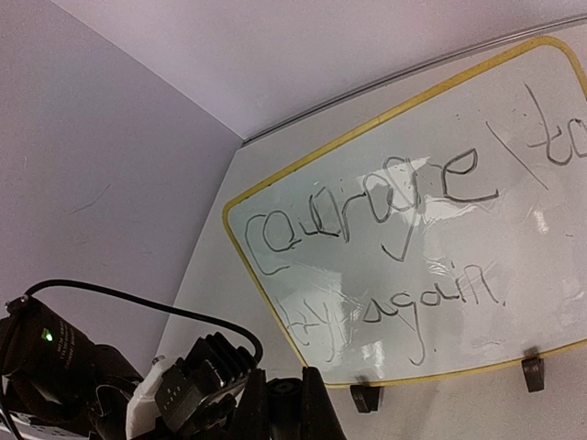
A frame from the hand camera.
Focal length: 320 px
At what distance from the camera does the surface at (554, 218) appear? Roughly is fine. Estimated at 15 cm.
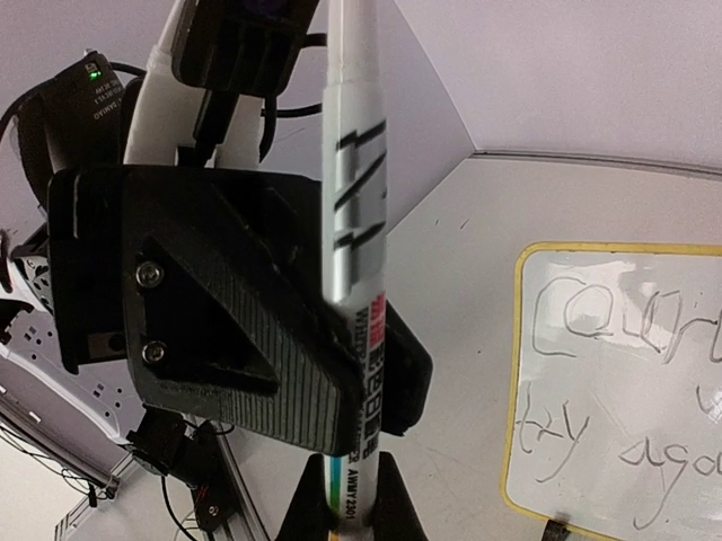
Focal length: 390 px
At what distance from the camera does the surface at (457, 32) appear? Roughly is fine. Estimated at 62 cm.
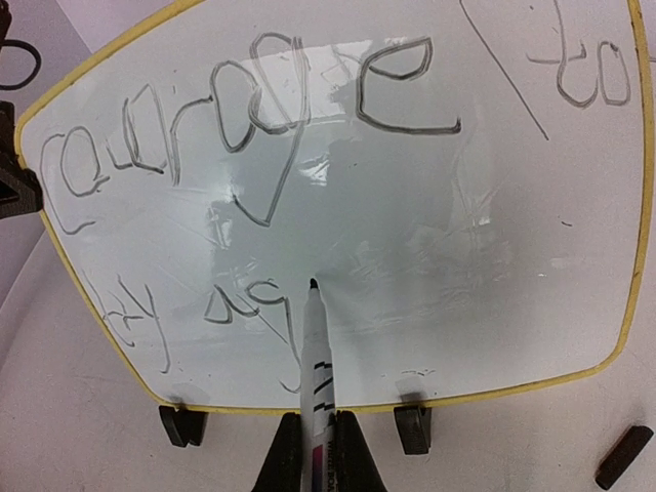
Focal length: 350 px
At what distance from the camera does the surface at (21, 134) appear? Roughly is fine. Estimated at 14 cm.
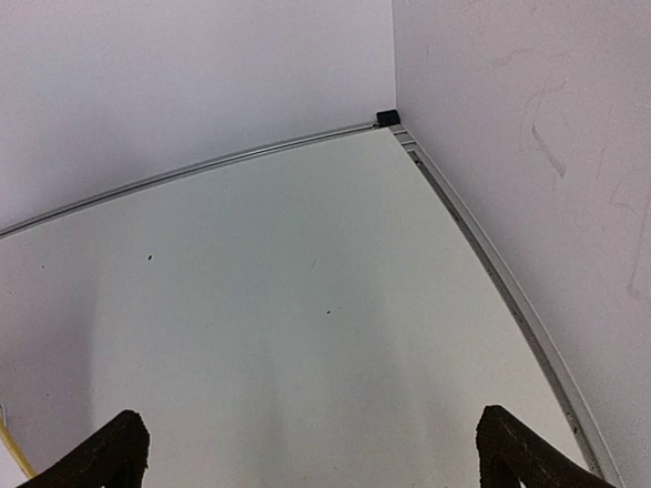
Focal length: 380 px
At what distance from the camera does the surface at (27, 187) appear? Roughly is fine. Estimated at 47 cm.
